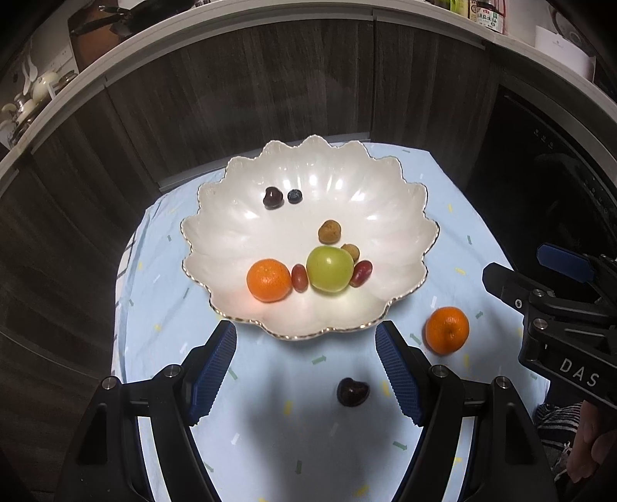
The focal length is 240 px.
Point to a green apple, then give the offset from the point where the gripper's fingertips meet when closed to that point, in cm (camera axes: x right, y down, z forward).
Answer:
(330, 269), offset (2.4, -2.8, 9.5)

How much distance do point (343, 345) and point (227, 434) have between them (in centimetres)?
15.3

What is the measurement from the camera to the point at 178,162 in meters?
0.50

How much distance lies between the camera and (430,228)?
0.730ft

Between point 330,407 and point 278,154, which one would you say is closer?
point 330,407

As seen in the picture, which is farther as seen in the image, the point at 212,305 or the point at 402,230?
the point at 402,230

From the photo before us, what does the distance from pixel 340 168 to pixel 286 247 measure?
0.14 m

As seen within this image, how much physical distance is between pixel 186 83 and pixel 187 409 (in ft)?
1.80

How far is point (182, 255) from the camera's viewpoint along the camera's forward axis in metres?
0.31

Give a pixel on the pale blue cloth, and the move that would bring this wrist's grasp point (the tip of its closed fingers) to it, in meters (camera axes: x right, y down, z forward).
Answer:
(269, 443), offset (-0.034, 0.139, 0.047)

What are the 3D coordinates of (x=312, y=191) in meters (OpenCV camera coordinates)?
(0.009, -0.105, 0.338)

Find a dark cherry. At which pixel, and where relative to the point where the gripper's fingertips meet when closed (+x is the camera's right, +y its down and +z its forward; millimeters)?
(353, 391), offset (42, 79, 54)

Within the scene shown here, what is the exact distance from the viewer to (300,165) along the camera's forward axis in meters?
0.33

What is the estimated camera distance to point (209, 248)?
0.869ft

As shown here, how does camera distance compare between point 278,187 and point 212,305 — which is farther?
point 278,187

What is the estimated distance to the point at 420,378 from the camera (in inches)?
2.81

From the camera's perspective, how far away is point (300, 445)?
0.17 metres

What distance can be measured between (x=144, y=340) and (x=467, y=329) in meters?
0.37

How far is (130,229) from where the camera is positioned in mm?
614

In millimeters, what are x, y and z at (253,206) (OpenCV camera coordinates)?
(-74, -81, 327)

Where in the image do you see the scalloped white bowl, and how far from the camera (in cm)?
(405, 216), 26.8 cm
